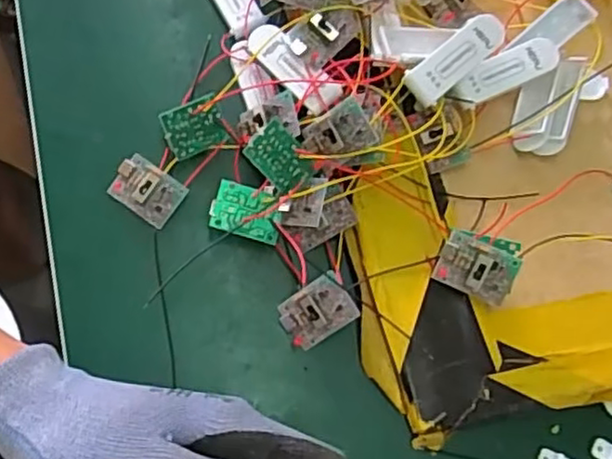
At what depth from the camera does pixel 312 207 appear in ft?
1.14

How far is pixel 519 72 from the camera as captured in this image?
36.6 cm

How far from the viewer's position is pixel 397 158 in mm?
347

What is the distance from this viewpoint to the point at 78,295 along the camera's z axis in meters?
0.34

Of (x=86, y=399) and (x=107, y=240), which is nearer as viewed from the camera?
(x=86, y=399)

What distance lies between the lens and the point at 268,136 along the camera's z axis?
34.3cm

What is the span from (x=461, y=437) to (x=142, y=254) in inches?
7.14

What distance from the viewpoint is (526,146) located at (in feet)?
1.20

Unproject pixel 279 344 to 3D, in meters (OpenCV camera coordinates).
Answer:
(-0.013, 0.057, 0.347)

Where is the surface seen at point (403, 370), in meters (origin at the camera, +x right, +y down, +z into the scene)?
(0.046, 0.067, 0.337)

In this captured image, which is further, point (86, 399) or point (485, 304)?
point (485, 304)

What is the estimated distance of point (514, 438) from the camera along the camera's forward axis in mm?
347

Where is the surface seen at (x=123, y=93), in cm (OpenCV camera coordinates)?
(-10.2, -7.7, 37.8)

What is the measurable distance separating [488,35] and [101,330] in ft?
0.81

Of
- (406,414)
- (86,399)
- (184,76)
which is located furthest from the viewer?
(184,76)

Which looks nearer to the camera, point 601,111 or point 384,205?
point 384,205

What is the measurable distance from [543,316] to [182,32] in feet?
0.81

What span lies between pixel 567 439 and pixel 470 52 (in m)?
0.20

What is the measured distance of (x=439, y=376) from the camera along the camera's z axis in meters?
0.34

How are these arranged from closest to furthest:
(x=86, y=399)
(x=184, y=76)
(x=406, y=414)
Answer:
(x=86, y=399), (x=406, y=414), (x=184, y=76)

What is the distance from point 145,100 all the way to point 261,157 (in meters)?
0.08

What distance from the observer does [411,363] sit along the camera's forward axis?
1.103 ft
